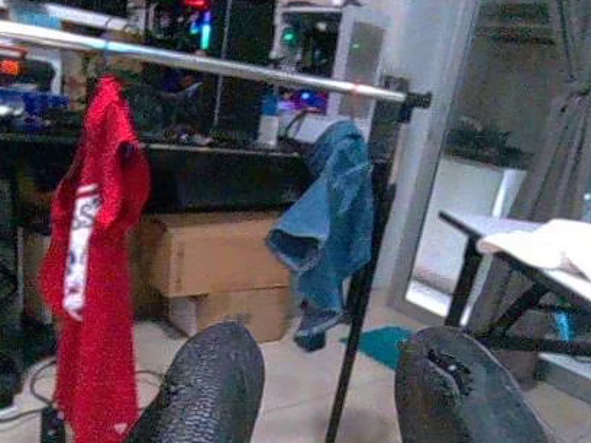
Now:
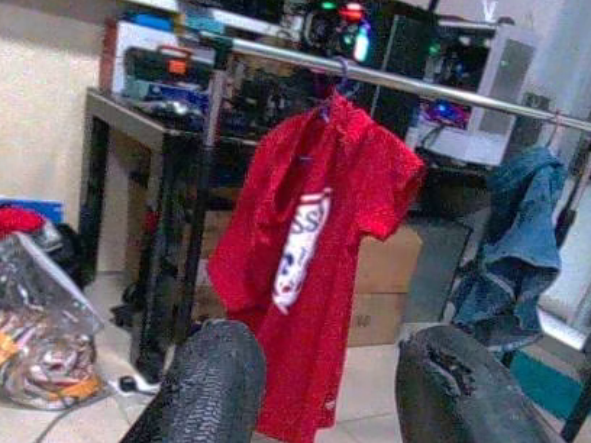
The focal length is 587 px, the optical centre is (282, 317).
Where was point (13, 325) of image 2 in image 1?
out of view
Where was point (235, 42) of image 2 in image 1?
out of view
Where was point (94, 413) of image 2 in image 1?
out of view
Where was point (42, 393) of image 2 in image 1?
out of view
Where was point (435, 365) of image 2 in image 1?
on the gripper
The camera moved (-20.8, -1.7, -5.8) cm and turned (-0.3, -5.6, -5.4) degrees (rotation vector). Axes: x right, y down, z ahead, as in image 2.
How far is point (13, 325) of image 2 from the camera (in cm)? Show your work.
Match in image 1: out of view, so can't triangulate
Estimated depth ≈ 133.0 cm
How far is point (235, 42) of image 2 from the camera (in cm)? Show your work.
Match in image 1: out of view, so can't triangulate
Estimated depth ≈ 86.0 cm
